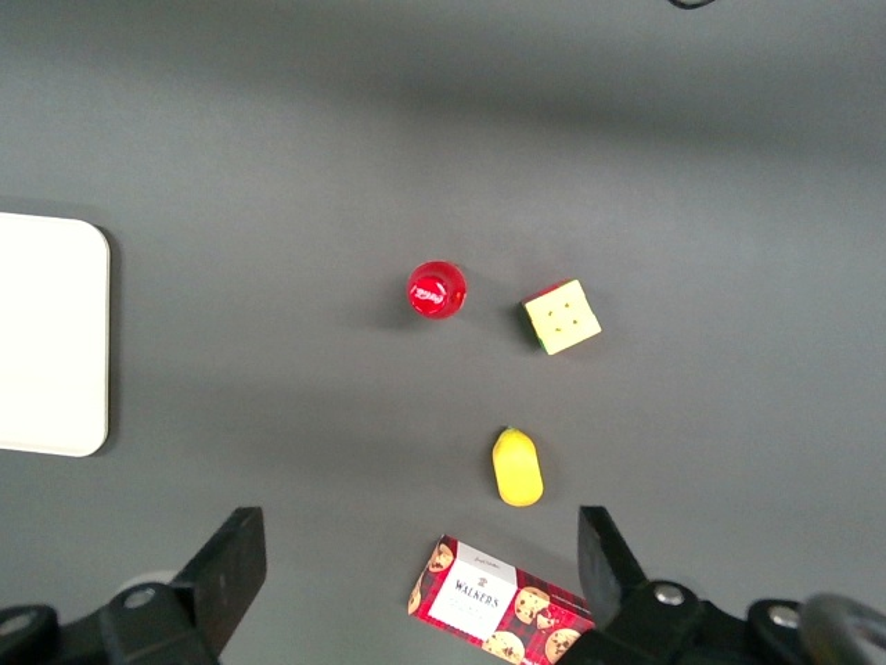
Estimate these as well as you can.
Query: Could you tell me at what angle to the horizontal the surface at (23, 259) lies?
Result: approx. 1 deg
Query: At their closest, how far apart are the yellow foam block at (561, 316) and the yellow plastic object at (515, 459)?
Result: approx. 0.084 metres
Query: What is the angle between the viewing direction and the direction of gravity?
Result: approx. 7 deg
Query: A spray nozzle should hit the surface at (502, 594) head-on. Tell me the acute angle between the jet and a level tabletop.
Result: approx. 85 deg
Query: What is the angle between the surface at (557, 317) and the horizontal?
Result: approx. 2 deg
